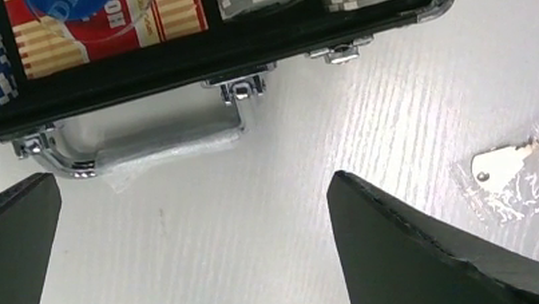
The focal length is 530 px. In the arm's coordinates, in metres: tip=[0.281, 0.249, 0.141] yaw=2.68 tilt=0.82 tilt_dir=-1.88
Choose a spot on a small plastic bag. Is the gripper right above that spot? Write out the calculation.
Small plastic bag: at (508, 182)
Where the gripper would land: (231, 142)
Error right in the image ~ 0.134 m
Error up in the image ~ -0.020 m
Image right, in the arm's axes = (cos(yaw), sin(yaw)) = (cos(2.68), sin(2.68)) = (-0.895, 0.445)
Image up, in the arm's axes = (-sin(yaw), cos(yaw)) = (-0.445, -0.895)
Move = error right * image right + error up * image up = 0.134 * (-0.895, 0.445) + (-0.020) * (-0.445, -0.895) = (-0.111, 0.078) m
Goal = tip + move = (0.281, 0.249) + (-0.111, 0.078) = (0.170, 0.327) m
Distance to move = sqrt((-0.111)**2 + 0.078**2) = 0.136 m
Lined up (within 0.02 m)? 0.136 >= 0.02, so no
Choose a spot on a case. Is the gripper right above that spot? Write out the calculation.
Case: at (226, 56)
Where the gripper would land: (231, 142)
Error right in the image ~ 0.000 m
Error up in the image ~ 0.040 m
Image right, in the arm's axes = (cos(yaw), sin(yaw)) = (cos(2.68), sin(2.68)) = (-0.895, 0.445)
Image up, in the arm's axes = (-sin(yaw), cos(yaw)) = (-0.445, -0.895)
Move = error right * image right + error up * image up = 0.000 * (-0.895, 0.445) + 0.040 * (-0.445, -0.895) = (-0.018, -0.036) m
Goal = tip + move = (0.281, 0.249) + (-0.018, -0.036) = (0.263, 0.213) m
Distance to move = sqrt((-0.018)**2 + (-0.036)**2) = 0.040 m
Lined up (within 0.02 m)? 0.040 >= 0.02, so no
